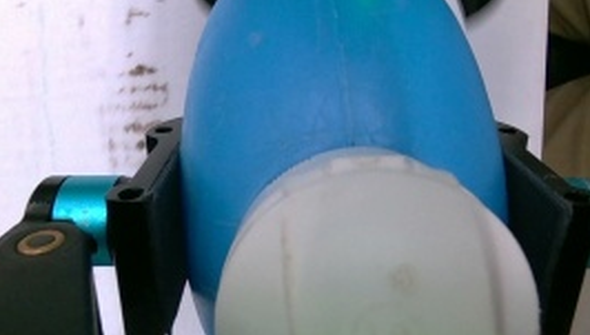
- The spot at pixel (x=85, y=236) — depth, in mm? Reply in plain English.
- That's 73 mm.
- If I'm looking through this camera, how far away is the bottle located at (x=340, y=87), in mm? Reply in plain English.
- 76 mm or so.
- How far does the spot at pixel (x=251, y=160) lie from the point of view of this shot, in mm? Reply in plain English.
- It's about 75 mm away.
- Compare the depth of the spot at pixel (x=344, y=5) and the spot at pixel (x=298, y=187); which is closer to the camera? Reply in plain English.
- Going with the spot at pixel (x=298, y=187).
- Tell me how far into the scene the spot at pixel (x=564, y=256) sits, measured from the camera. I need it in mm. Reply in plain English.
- It's 76 mm away.
